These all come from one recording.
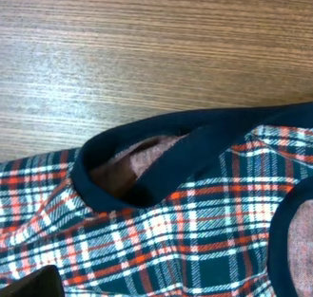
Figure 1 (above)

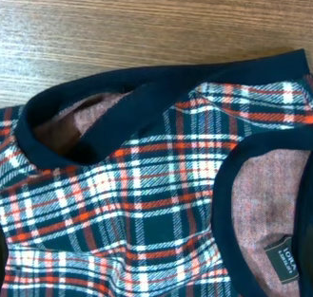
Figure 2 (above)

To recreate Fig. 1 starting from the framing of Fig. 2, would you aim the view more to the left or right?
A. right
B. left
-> B
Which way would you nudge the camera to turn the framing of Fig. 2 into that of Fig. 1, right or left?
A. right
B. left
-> B
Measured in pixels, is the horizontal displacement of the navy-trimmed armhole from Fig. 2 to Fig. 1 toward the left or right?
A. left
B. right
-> B
